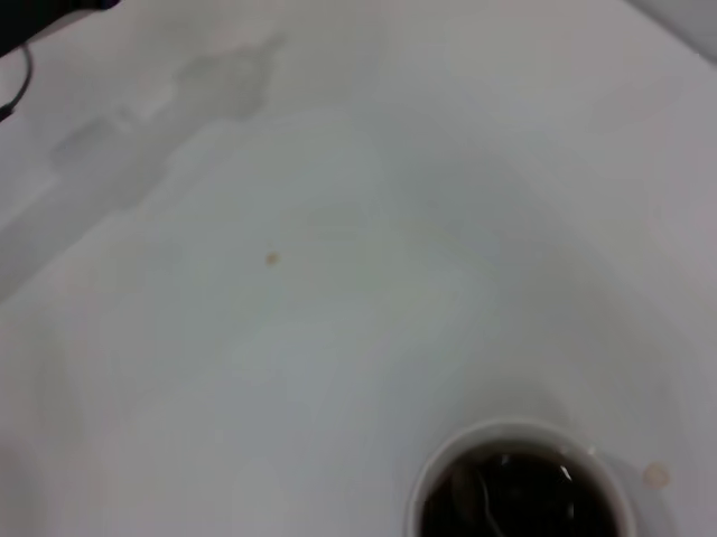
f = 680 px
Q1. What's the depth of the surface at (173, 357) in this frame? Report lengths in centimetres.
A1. 40.2 cm

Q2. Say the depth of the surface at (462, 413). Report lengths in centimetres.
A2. 35.3 cm

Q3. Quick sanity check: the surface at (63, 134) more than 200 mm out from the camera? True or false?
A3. true

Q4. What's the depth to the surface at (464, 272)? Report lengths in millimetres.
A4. 399 mm

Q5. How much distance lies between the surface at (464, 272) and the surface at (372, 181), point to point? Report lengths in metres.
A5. 0.095 m

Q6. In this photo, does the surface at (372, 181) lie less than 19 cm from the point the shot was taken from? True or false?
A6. false

